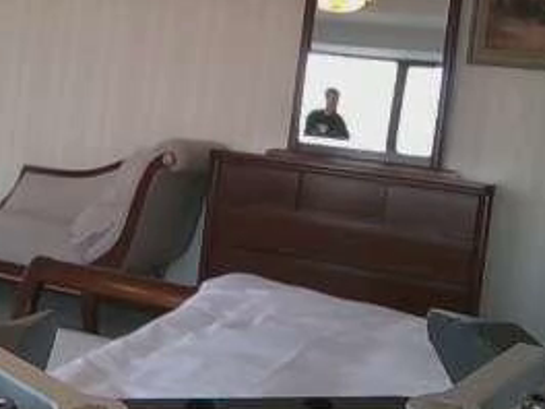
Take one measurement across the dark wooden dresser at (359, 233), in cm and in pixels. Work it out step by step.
Actual size ≈ 111.4 cm
Endpoints: (208, 214), (484, 249)
Size in pixels = √((484 - 208)² + (249 - 214)²) = 278 px
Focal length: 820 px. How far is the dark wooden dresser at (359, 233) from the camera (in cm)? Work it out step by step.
Depth = focal length · actual size / size in pixels = 820 · 111.4 / 278 = 328.6 cm
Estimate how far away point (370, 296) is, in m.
3.226
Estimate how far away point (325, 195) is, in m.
3.301
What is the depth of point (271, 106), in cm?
386.0
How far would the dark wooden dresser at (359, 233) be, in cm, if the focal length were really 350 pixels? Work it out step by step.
Depth = focal length · actual size / size in pixels = 350 · 111.4 / 278 = 140.3 cm
